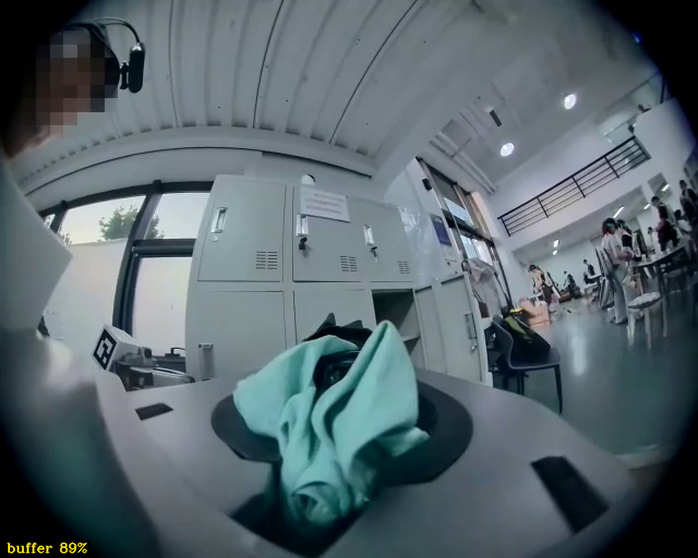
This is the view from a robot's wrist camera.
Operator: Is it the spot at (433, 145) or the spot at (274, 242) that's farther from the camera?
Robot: Of the spot at (433, 145) and the spot at (274, 242), the one sitting further away is the spot at (433, 145).
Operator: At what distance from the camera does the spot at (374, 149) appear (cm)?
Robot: The spot at (374, 149) appears at a camera distance of 146.8 centimetres.
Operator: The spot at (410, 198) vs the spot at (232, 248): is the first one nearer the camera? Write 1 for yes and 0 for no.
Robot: 0
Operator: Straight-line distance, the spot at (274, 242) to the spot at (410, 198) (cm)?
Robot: The straight-line distance between the spot at (274, 242) and the spot at (410, 198) is 188.6 centimetres.
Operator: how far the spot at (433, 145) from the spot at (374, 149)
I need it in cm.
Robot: The estimated distance from the spot at (374, 149) to the spot at (433, 145) is 310.8 centimetres.
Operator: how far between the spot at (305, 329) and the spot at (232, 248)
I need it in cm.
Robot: The distance separating the spot at (305, 329) and the spot at (232, 248) is roughly 35.4 centimetres.
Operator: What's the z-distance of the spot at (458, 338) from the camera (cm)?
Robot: The image puts the spot at (458, 338) at a depth of 55.0 centimetres.
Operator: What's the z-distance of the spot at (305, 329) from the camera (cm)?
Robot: The distance between the lens and the spot at (305, 329) is 49.0 centimetres.
